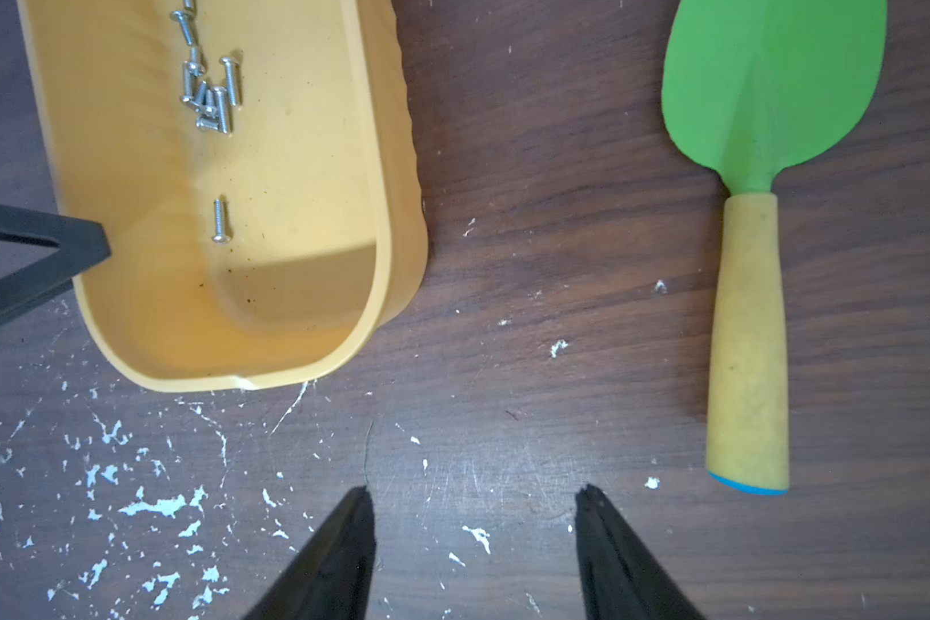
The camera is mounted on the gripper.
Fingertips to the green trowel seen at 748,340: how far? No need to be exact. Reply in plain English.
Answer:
The straight-line distance between the gripper tips and the green trowel seen at 748,340 is 116 mm.
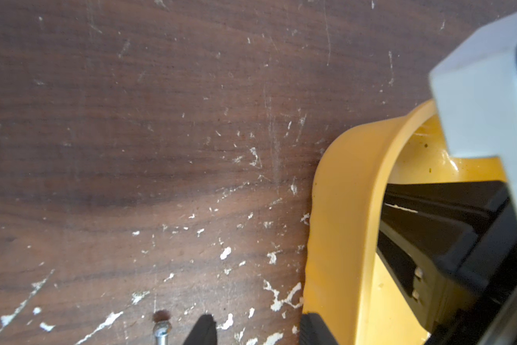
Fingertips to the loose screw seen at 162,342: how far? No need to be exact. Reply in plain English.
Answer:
The straight-line distance between the gripper tips and the loose screw seen at 162,342 is 83 mm.
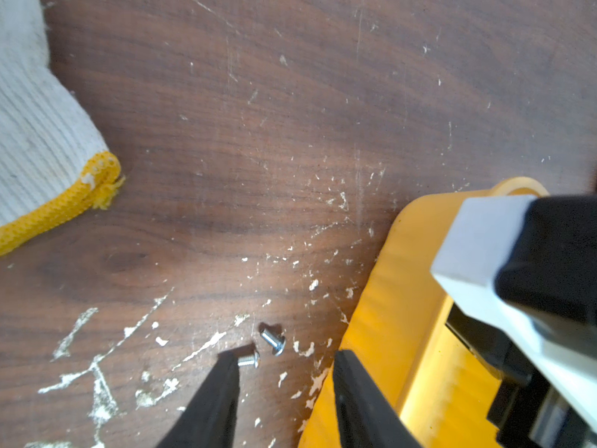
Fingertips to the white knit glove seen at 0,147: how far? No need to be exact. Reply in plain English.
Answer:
The straight-line distance between the gripper tips and the white knit glove seen at 0,147 is 131 mm.
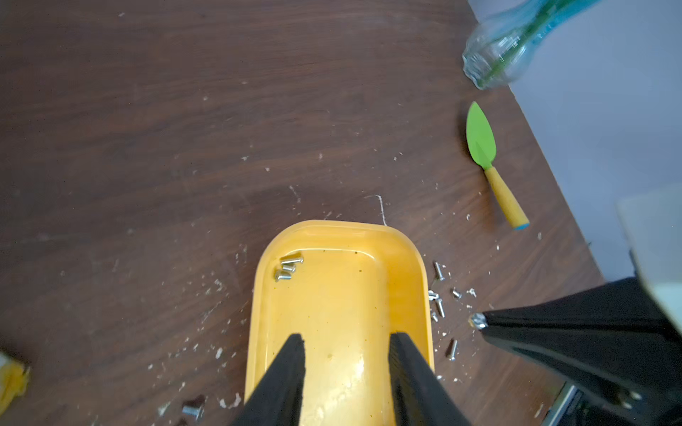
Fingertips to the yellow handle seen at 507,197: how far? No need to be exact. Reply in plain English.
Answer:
The straight-line distance between the gripper tips and the yellow handle seen at 507,197 is 396 mm.
